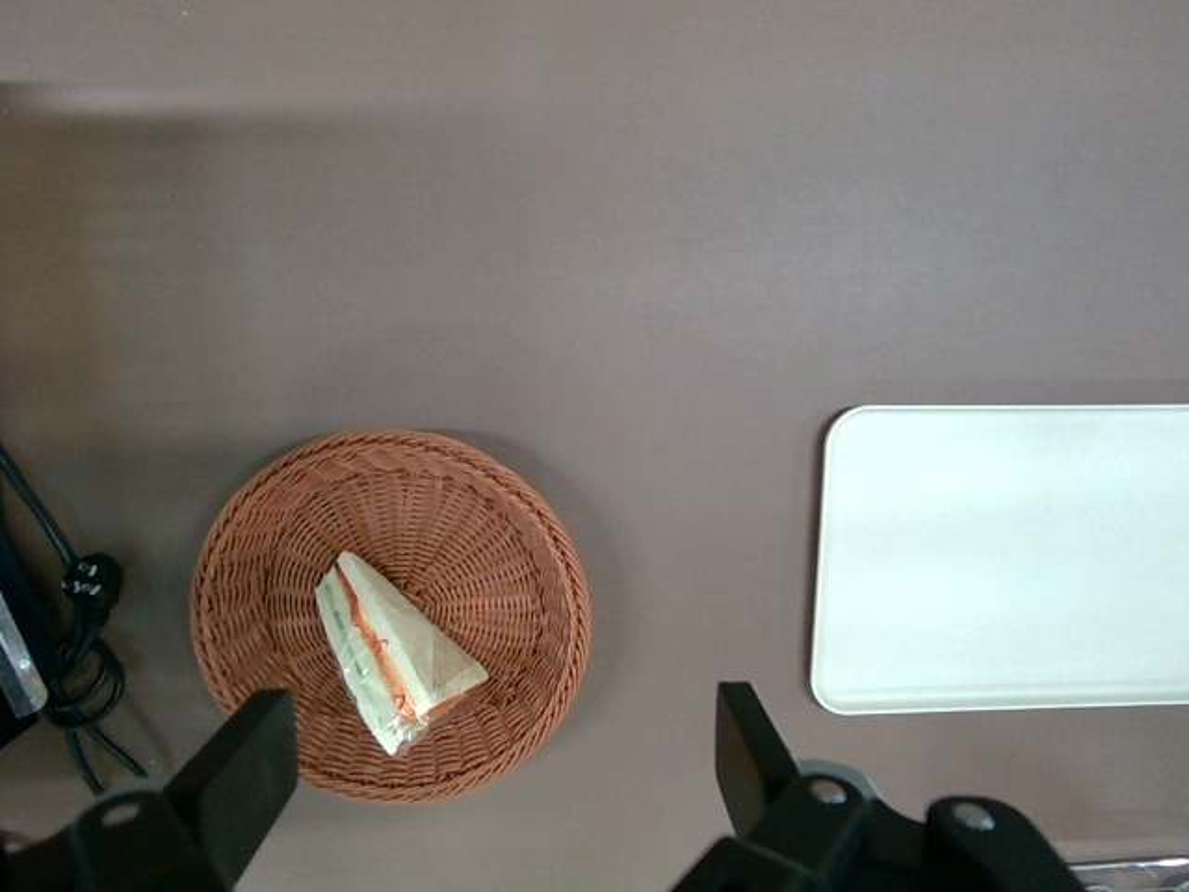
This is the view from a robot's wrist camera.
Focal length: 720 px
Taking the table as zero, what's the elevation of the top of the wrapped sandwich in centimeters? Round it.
About 12 centimeters
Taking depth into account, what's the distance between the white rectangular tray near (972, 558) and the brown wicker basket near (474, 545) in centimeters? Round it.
About 41 centimeters
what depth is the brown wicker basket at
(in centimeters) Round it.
About 56 centimeters
